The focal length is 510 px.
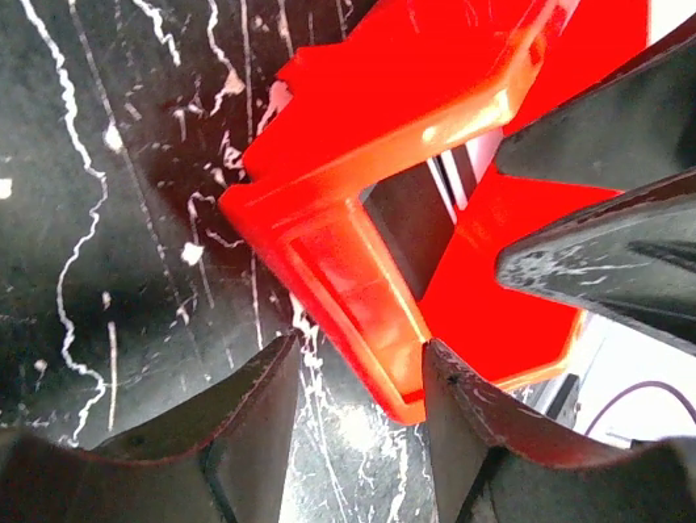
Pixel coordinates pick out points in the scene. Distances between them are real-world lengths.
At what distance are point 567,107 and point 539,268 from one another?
0.071 metres

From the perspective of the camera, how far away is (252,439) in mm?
92

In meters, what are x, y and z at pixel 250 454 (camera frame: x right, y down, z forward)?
(-0.017, 0.034, 0.090)

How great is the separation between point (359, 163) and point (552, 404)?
1.482 feet

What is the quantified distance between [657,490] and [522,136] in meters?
0.164

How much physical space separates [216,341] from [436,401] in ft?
0.231

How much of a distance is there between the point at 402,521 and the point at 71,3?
269mm

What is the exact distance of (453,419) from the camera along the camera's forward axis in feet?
0.328

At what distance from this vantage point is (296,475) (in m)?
0.195

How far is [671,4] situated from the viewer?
18.83 inches

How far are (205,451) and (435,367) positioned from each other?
0.069 m

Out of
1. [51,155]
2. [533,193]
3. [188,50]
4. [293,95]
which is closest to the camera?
[51,155]

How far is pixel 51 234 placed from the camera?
0.378ft

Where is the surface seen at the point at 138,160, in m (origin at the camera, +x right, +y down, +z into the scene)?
(-0.052, -0.025, 0.128)

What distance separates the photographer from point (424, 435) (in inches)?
10.91

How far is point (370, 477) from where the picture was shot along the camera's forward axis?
0.239 meters

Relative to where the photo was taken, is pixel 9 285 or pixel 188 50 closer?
pixel 9 285

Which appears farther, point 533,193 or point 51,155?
point 533,193

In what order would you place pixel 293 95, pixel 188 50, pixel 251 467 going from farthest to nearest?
1. pixel 293 95
2. pixel 188 50
3. pixel 251 467

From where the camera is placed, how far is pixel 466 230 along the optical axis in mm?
248

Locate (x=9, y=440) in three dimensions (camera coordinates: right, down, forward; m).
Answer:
(-0.023, 0.012, 0.035)

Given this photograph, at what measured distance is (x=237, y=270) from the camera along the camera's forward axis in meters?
0.158

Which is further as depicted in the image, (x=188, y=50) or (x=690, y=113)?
(x=690, y=113)
